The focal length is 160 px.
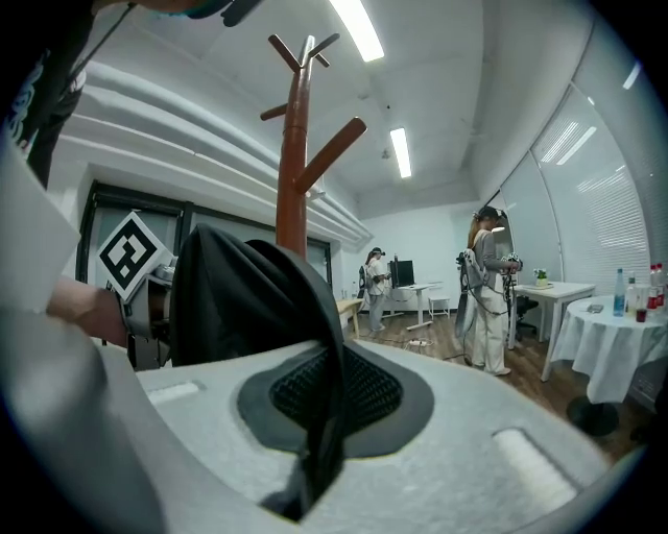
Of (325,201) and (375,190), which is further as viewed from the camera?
(375,190)

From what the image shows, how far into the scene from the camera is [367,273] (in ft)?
9.312

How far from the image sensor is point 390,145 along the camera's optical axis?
8.496 ft

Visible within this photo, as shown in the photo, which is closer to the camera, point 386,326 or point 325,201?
point 325,201

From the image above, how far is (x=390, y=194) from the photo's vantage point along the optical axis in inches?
158.09

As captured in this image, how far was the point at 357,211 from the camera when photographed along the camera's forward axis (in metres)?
4.432

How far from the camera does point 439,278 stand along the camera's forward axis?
3329mm

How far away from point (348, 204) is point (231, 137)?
3309 mm

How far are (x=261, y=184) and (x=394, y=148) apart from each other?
2485 millimetres

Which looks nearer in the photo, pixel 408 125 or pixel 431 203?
pixel 408 125

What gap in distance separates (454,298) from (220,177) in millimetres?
4631

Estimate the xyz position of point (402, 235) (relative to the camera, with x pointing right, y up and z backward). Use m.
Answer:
(1.688, 0.735, -3.832)

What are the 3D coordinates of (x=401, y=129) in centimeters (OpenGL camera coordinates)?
(86.2, 178.5, -163.5)

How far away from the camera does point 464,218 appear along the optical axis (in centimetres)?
309.1

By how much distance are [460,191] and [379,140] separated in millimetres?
2457

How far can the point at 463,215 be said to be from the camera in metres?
3.102

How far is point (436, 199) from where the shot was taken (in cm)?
343.3
